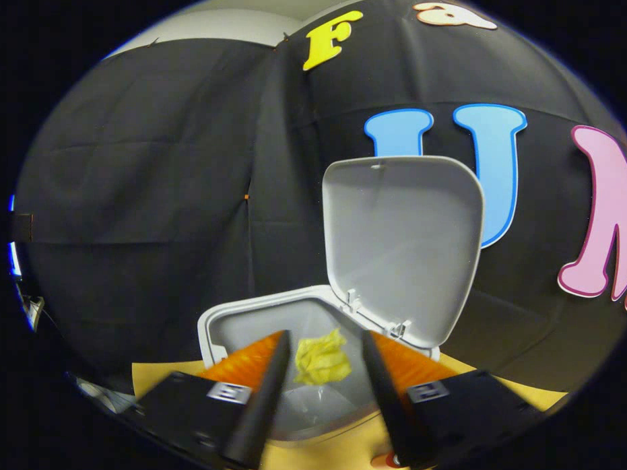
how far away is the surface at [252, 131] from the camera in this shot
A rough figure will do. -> 63 cm.
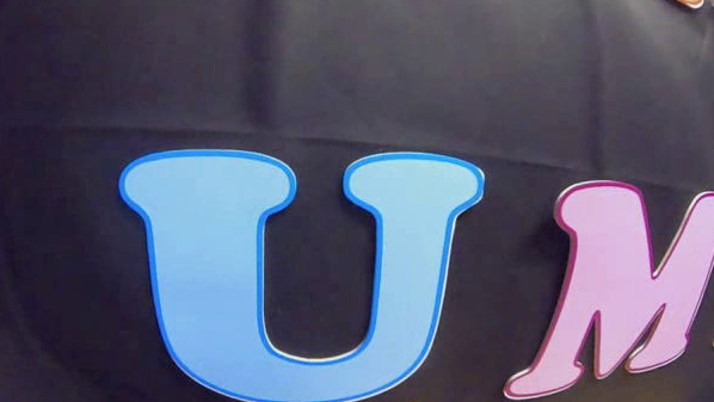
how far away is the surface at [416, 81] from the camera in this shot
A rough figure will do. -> 35 cm.
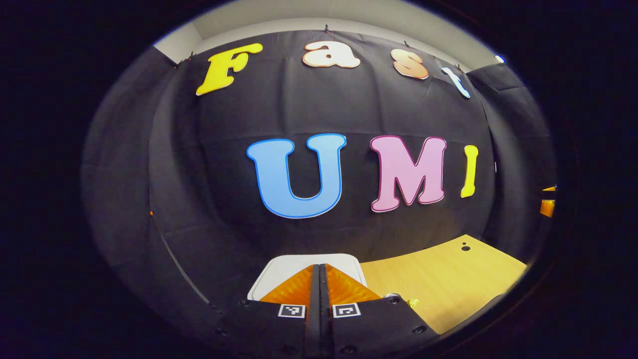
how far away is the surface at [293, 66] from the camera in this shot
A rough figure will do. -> 48 cm.
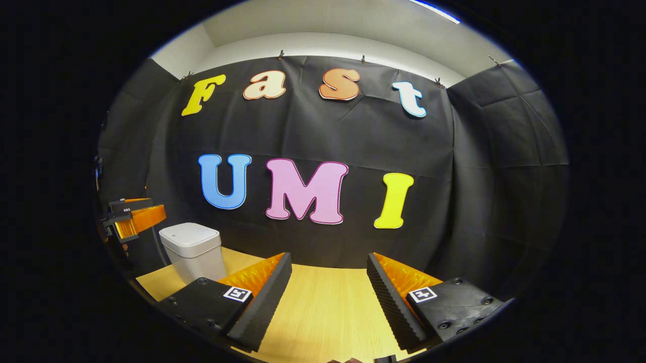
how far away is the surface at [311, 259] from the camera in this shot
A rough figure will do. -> 75 cm.
